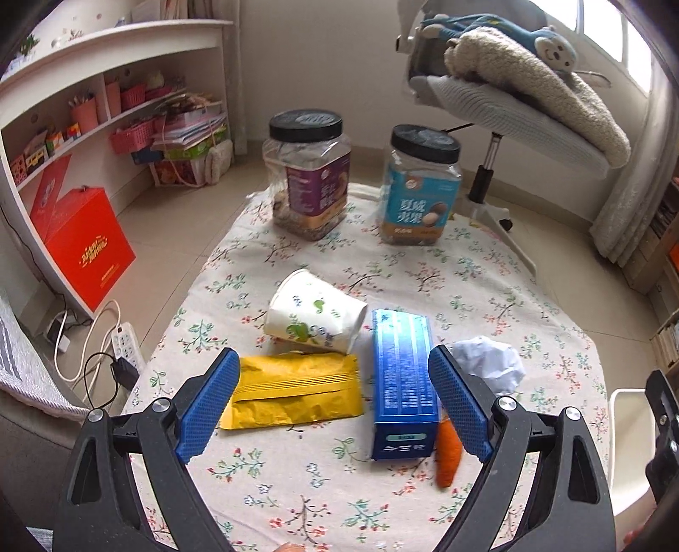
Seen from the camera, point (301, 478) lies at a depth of 18 cm.
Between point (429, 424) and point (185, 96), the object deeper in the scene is point (185, 96).
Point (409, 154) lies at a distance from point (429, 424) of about 29 cm.
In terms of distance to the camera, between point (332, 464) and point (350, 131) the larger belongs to point (350, 131).
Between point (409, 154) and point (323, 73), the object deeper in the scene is point (323, 73).
